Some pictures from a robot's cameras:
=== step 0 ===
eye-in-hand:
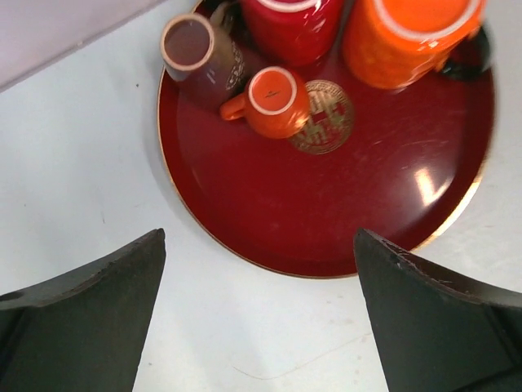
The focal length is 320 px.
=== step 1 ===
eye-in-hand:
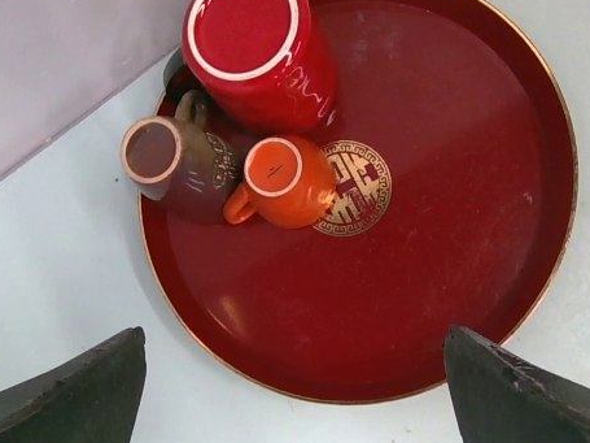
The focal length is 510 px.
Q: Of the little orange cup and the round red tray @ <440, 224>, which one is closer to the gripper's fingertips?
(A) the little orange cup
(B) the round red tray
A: (A) the little orange cup
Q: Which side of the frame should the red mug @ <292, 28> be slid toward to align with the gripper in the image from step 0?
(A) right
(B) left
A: (B) left
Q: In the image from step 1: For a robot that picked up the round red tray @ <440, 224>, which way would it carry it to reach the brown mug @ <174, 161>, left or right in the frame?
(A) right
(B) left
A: (B) left
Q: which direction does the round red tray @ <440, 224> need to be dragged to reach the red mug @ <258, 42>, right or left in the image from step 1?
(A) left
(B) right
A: (A) left
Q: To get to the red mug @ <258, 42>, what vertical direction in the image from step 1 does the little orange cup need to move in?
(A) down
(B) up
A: (B) up
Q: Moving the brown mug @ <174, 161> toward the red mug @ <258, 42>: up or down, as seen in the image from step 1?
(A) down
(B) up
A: (B) up
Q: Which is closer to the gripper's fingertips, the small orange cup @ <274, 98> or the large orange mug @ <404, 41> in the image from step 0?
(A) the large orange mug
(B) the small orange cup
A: (B) the small orange cup
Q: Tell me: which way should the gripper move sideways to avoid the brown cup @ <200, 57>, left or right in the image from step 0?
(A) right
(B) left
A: (A) right
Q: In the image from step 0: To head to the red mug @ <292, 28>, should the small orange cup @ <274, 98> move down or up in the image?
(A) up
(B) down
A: (A) up
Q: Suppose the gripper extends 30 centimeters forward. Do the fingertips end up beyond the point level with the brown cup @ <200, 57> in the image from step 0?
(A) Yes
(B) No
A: (A) Yes
